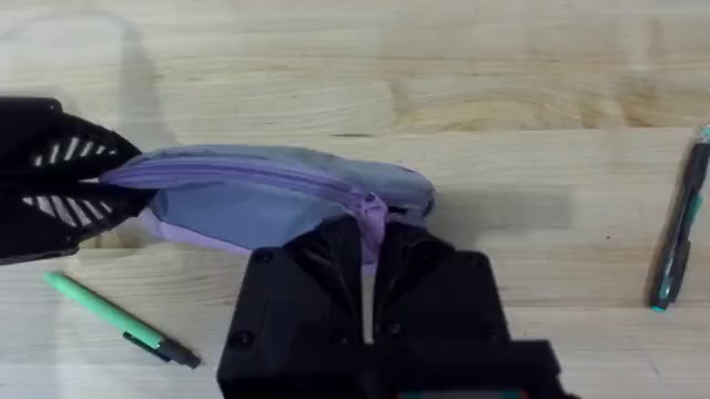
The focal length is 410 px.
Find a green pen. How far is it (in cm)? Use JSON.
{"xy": [141, 334], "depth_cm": 31.2}
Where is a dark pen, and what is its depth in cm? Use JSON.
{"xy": [671, 264], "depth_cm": 29.6}
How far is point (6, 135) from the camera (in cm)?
21.3
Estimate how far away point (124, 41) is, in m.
0.35
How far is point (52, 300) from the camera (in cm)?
32.9
